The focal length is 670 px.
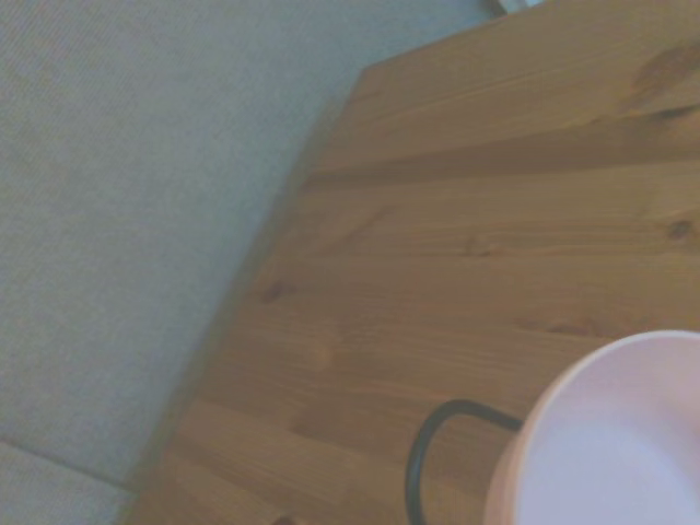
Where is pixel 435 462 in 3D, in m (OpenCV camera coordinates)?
(0.048, 0.107, 0.366)

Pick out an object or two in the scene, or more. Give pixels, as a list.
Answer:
- bowl (613, 438)
- rack (416, 466)

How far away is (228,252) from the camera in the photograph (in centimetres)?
70.4

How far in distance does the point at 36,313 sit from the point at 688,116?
516 millimetres

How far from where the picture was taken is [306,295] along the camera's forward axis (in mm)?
545

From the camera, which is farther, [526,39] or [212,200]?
[212,200]

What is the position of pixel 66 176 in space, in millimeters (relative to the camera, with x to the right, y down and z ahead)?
(-247, -79, 595)

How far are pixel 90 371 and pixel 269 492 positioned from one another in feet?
0.83

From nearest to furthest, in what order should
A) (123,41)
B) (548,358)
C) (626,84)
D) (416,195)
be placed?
(548,358), (626,84), (416,195), (123,41)

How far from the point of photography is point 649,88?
397 mm

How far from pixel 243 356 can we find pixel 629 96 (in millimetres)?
351

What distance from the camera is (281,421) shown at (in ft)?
1.58

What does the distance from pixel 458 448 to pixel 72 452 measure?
40.1cm

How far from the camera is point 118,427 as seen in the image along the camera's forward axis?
636mm

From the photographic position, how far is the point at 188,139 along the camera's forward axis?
2.198 ft

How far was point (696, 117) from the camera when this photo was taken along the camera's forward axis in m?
0.36

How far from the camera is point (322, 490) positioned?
0.42 metres

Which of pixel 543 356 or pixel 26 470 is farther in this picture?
pixel 26 470
